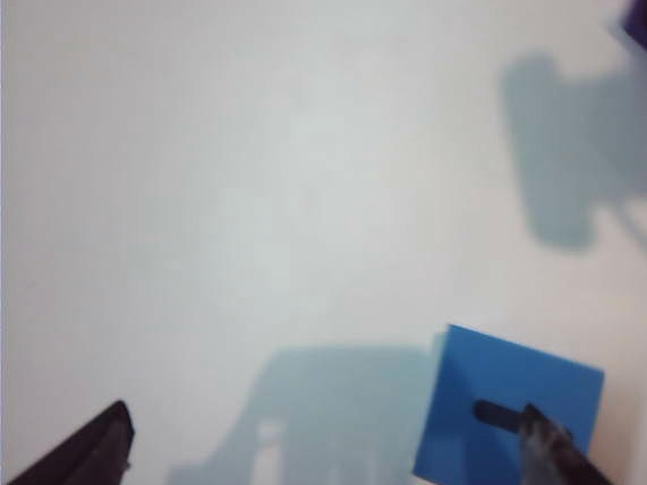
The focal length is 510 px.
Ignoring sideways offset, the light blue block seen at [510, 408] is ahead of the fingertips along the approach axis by 2.0 in.
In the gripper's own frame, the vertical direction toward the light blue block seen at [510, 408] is down.
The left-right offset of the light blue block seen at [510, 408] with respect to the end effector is 2.1 in to the right.
